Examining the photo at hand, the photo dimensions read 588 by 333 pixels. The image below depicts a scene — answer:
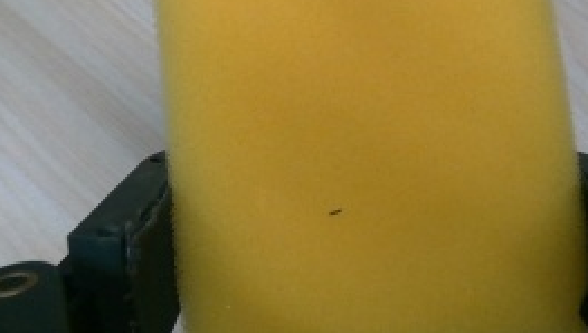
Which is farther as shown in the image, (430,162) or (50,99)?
(50,99)

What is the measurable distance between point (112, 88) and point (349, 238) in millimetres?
142

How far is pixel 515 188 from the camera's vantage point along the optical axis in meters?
0.079

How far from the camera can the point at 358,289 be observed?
0.261 ft

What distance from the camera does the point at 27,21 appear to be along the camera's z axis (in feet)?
0.642

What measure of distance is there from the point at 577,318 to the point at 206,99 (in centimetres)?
7.3

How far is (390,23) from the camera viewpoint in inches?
3.14

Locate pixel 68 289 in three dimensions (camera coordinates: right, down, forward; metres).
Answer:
(-0.031, 0.017, 0.070)

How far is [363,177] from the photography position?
0.261ft

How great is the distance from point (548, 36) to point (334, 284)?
0.185 feet

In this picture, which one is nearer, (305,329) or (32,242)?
(305,329)

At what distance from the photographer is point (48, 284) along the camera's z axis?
6.5cm

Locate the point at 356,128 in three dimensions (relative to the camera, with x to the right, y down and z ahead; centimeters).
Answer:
(1.0, -0.6, 8.0)

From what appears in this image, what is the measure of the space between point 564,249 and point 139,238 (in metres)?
0.068

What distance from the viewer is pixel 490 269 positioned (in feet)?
0.259

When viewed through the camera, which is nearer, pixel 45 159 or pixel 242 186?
pixel 242 186

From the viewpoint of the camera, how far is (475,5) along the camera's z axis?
7.9 centimetres

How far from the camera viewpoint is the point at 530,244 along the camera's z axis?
7.9 cm

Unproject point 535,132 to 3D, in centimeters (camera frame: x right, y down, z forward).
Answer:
(4.1, -0.6, 7.9)

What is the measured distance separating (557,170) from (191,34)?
2.58 inches

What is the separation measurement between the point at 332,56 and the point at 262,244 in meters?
0.033
